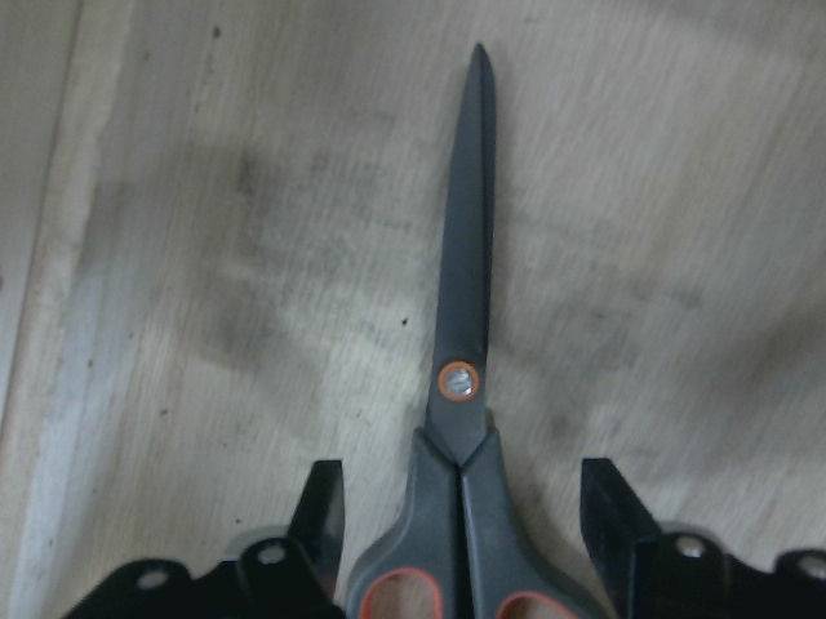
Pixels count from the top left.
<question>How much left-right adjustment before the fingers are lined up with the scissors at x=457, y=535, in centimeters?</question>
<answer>0.2 centimetres to the left</answer>
